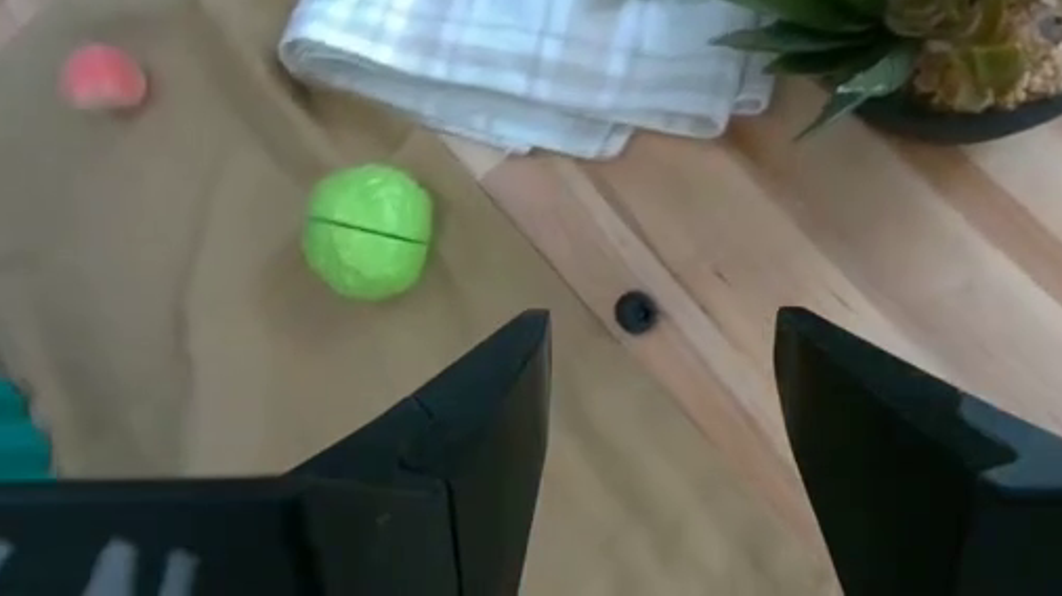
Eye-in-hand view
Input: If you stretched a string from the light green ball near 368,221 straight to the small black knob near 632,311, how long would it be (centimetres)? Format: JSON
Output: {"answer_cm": 10.2}
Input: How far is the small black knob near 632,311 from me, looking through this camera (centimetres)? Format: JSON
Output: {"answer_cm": 24.9}
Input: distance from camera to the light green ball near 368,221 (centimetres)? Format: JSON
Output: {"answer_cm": 25.0}
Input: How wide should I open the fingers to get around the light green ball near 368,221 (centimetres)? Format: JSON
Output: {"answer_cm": 4.4}
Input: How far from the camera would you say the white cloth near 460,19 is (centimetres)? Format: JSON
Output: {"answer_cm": 28.1}
